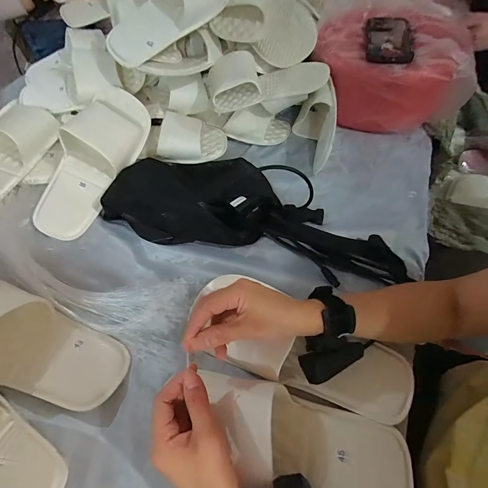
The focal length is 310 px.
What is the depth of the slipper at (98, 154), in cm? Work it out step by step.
Edges: (132, 95), (37, 230)
Real size parallel to the image plane ≈ 26.7 cm
Size in the image = √((132 − 37)² + (230 − 95)²) = 165 px
Depth = focal length × real size / size in the image = 310 × 26.7 / 165 = 50.2 cm
